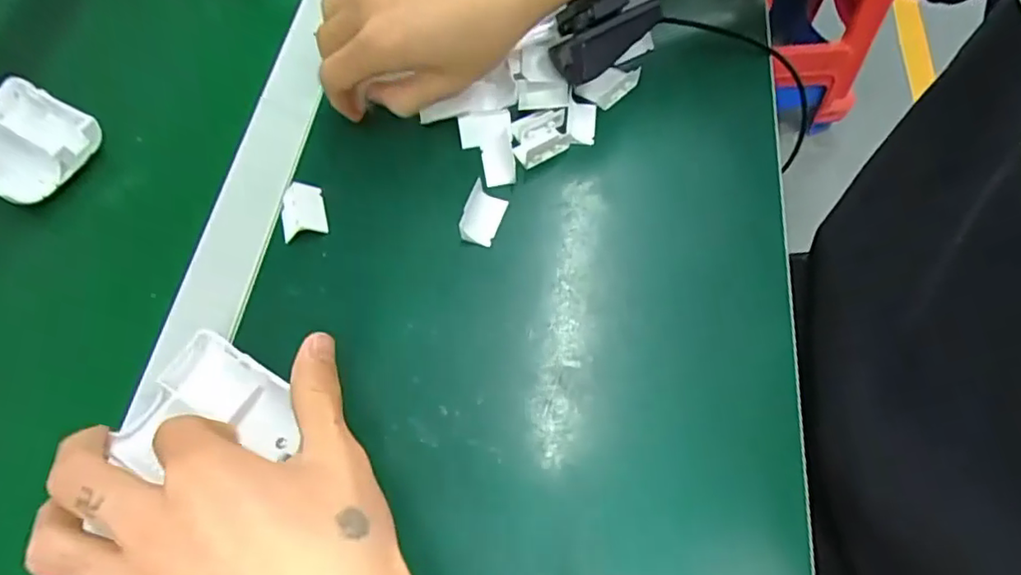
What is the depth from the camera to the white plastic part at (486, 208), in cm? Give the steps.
Opposite edges: (482, 184), (460, 237)
True size across the view ≈ 3.3 cm
Size in the image = √((482 - 460)² + (237 - 184)²) = 57 px
Focal length ≈ 600 px
Distance = focal length × true size / size in the image = 600 × 3.3 / 57 = 34.7 cm
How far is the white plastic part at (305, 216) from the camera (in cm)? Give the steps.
Opposite edges: (293, 182), (293, 239)
True size across the view ≈ 3.4 cm
Size in the image = 239 - 182 = 57 px
Distance = focal length × true size / size in the image = 600 × 3.4 / 57 = 35.8 cm
